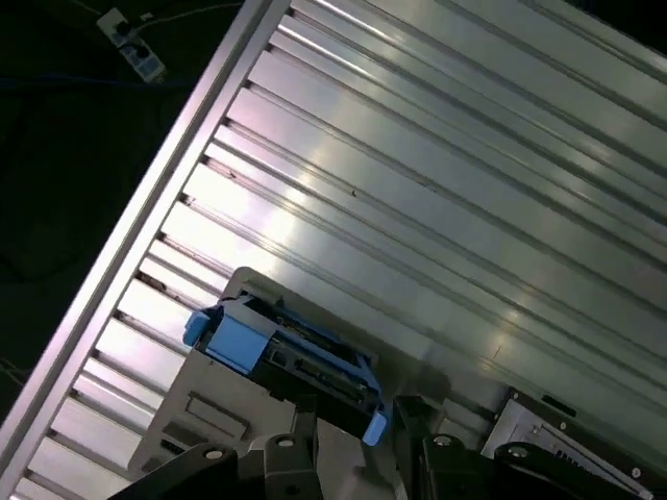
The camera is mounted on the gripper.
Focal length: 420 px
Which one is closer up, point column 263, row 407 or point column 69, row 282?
Point column 263, row 407
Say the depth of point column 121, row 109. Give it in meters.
1.181 metres
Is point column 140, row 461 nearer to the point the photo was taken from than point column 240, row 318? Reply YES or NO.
NO
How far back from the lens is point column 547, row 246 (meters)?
0.383 metres
